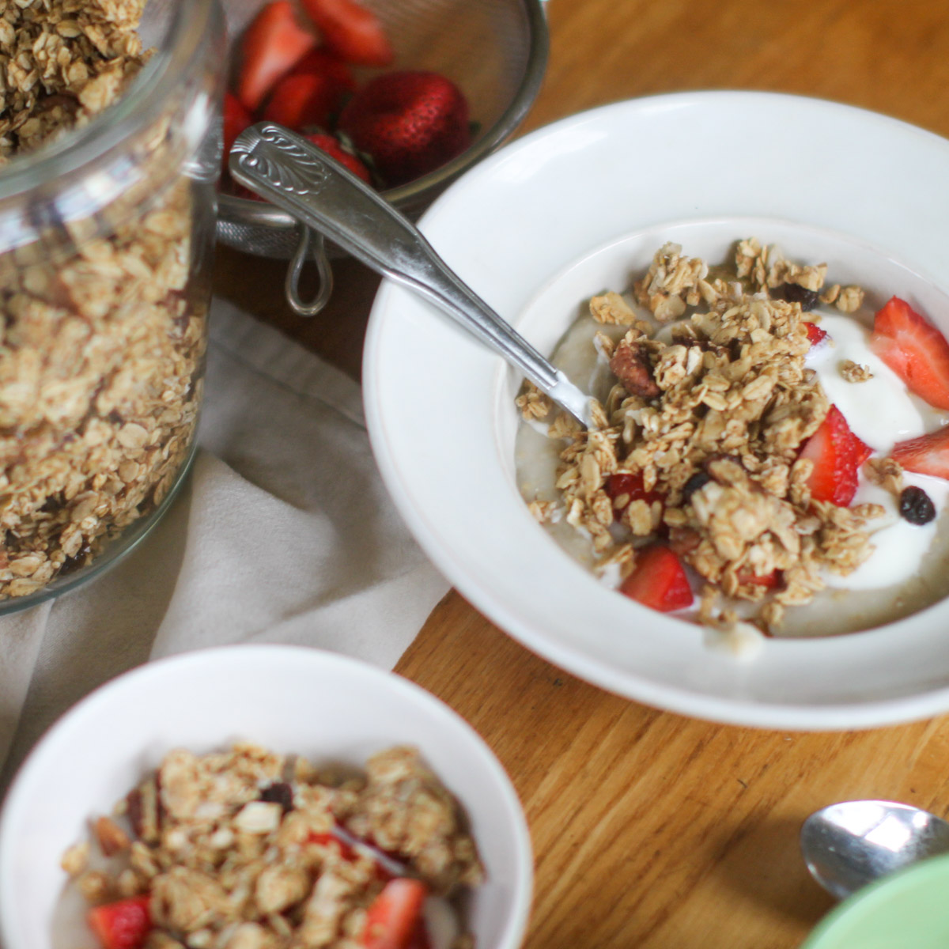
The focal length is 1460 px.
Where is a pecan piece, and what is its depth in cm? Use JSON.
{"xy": [634, 369], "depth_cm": 40.4}
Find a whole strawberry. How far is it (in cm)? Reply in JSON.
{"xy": [407, 123], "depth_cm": 47.5}
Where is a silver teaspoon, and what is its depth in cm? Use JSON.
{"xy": [383, 242], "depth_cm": 40.0}
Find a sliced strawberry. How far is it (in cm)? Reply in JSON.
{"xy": [835, 459], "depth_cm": 38.7}
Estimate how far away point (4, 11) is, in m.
0.378
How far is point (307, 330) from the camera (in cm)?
45.8
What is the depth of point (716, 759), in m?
0.380
